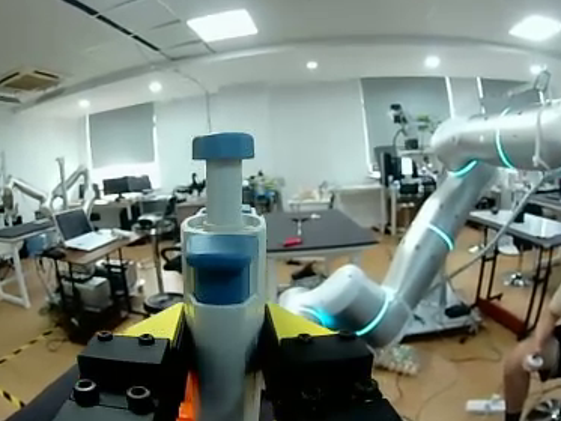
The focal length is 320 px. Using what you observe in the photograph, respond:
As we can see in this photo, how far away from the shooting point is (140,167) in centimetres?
532.7

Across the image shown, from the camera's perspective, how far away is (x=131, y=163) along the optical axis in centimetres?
532.4

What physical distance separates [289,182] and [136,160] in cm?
279.0

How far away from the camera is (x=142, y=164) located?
5.32 m

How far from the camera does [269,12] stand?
2577 mm

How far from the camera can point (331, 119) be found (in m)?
4.96

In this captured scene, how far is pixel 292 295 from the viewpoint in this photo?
634mm

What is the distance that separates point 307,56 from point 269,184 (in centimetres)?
172.1

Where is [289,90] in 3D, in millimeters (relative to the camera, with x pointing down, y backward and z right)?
(-1921, -4932, 190)

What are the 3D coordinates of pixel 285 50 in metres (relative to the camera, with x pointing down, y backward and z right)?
(-1.843, -3.385, 0.108)

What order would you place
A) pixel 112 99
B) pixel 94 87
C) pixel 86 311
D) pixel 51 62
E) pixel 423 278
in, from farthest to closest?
pixel 112 99 → pixel 94 87 → pixel 51 62 → pixel 86 311 → pixel 423 278

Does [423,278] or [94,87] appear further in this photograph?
[94,87]

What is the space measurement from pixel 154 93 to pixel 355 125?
10.897 ft

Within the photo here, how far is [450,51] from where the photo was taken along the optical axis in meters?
3.35

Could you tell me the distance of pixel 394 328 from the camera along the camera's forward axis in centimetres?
52.5

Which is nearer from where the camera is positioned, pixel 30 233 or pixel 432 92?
pixel 30 233

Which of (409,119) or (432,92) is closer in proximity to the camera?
(409,119)

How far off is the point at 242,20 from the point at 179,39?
0.80 meters

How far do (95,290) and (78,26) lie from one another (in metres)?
2.38

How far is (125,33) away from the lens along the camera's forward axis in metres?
2.49

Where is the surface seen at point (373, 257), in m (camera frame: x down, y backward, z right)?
(0.573, -3.723, 1.133)

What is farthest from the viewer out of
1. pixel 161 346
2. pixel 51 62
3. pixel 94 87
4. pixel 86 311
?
pixel 94 87

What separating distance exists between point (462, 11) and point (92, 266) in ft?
14.86
